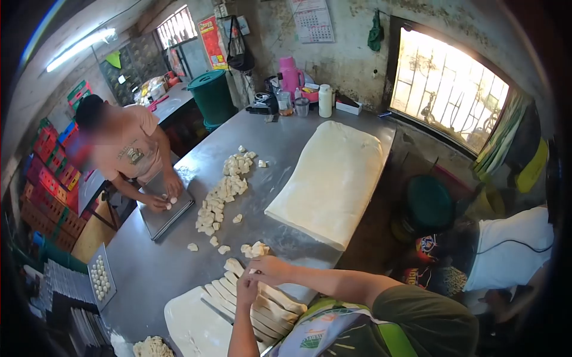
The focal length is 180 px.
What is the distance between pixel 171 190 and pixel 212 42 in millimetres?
1787

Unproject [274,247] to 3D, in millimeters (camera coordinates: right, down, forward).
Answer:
(-26, 282, 741)

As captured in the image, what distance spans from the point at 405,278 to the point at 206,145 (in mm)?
1567

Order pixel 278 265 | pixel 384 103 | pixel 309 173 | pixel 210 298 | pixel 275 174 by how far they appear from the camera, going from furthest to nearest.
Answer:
pixel 384 103 > pixel 275 174 > pixel 309 173 > pixel 210 298 > pixel 278 265

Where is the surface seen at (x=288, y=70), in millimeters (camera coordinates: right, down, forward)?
(57, -799, 1146)

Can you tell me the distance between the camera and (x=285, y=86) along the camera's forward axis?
122.3 cm

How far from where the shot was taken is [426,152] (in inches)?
44.02

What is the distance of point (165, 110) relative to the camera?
192.4 centimetres

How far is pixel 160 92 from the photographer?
7.500 ft

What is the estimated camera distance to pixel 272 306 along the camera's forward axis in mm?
561

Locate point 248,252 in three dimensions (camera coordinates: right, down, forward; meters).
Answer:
(-0.130, 0.290, 0.701)

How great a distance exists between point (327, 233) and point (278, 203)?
0.870 feet

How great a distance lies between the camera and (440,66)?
2.207 ft

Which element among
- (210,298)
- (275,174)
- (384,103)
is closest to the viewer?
(210,298)

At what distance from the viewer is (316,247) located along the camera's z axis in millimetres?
712

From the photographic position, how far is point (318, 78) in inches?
51.16

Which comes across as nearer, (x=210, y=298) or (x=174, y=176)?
(x=210, y=298)

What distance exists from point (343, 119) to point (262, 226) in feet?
3.18

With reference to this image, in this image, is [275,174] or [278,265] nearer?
[278,265]

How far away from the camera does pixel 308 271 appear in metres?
0.43

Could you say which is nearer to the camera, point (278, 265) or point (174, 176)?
point (278, 265)

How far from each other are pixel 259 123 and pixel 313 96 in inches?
17.82

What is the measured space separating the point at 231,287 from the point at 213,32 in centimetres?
227.7
